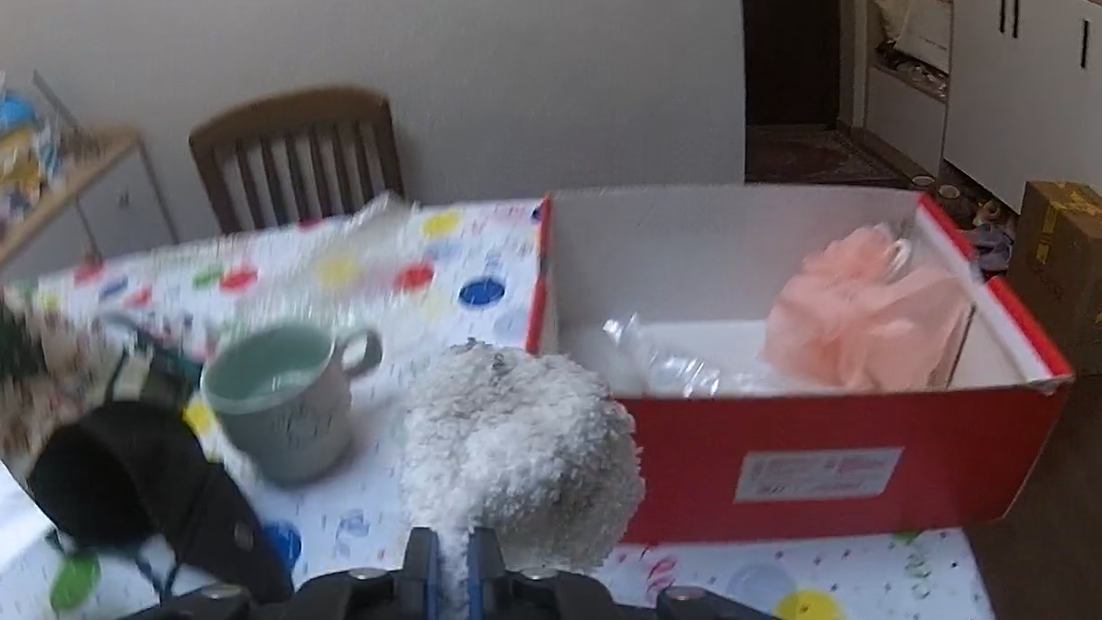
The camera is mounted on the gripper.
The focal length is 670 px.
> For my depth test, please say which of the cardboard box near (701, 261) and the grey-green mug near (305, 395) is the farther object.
The cardboard box.
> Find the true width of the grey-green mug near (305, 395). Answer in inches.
3.6 inches.
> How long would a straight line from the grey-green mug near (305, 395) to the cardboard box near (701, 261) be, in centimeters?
28.1 centimeters.
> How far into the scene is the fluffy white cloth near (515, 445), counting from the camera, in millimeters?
150 millimeters.
